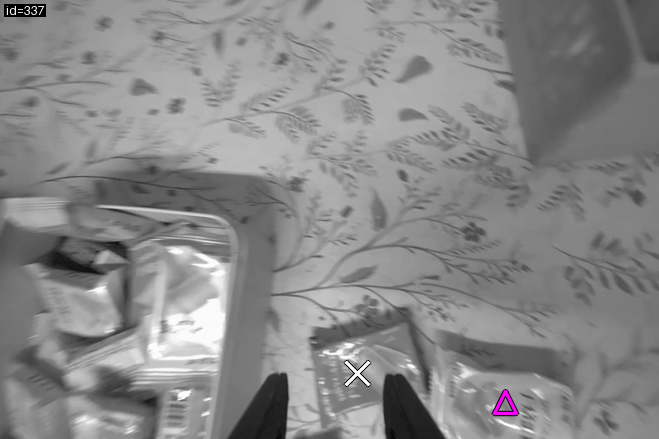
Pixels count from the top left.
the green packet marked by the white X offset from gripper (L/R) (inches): right by 0.5
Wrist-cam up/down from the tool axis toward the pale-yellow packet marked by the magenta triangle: down
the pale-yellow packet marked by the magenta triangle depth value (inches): 6.7
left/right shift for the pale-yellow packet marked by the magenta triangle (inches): right by 3.9
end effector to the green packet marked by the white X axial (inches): 2.5
